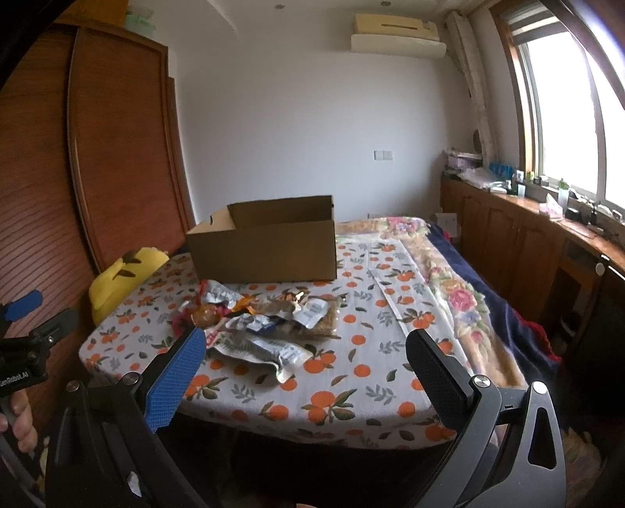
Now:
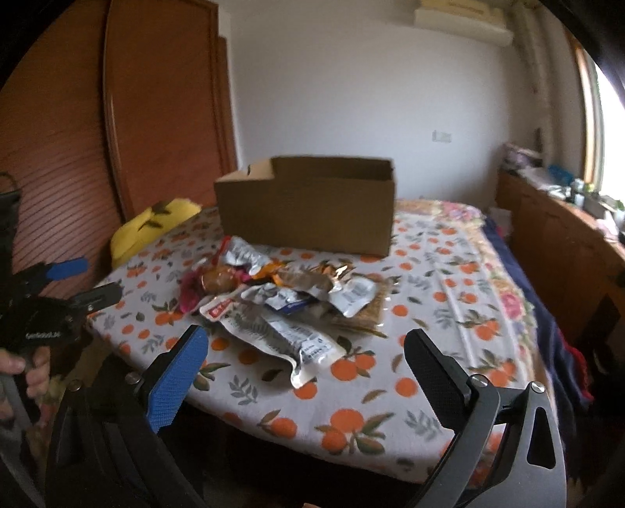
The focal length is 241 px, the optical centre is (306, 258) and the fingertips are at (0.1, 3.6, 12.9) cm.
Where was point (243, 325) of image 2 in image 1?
[233, 347]
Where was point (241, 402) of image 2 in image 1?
[244, 401]
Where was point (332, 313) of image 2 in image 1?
[297, 328]
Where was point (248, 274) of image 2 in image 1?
[227, 308]
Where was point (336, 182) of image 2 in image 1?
[287, 227]
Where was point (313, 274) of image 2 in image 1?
[278, 301]
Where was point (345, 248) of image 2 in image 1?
[301, 277]
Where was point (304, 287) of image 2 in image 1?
[273, 312]
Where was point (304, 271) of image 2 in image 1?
[270, 300]
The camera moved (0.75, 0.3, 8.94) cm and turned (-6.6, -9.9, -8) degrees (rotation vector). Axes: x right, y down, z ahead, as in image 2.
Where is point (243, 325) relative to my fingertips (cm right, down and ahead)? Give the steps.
Same point in image 1: (233, 347)
Lens distortion: too large to triangulate
Depth: about 25.2 cm
Right of the camera: about -6.9 cm
Down from the camera: about 7.4 cm
Offset = (right, down, depth) - fingertips = (-6.9, 7.4, 25.2) - (0.1, 3.6, 12.9) = (-7.0, 3.8, 12.3) cm
Would the fingertips close on that exact spot? no
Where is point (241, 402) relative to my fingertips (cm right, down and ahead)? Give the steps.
Same point in image 1: (244, 401)
Lens distortion: large, but it has little effect on this depth
Corrected for the turn = (244, 401) rotated by (6.6, 9.9, 8) degrees = (273, 356)
Disparity in y = 356 - 402 = -46 px
Pixels from centre = 356 - 258 = 98 px
Depth = (focal length * move down - pixels from centre * move ahead) / disparity = (241 * 0.3 - 98 * 8.94) / (-46) = (72.3 - 876.12) / (-46) = -803.82 / (-46) = 17.5 cm
Right of the camera: about -5.5 cm
Down from the camera: about 12.4 cm
Offset = (right, down, depth) - fingertips = (-5.5, 12.4, 17.5) - (0.1, 3.6, 12.9) = (-5.6, 8.8, 4.6) cm
Would the fingertips close on that exact spot? no
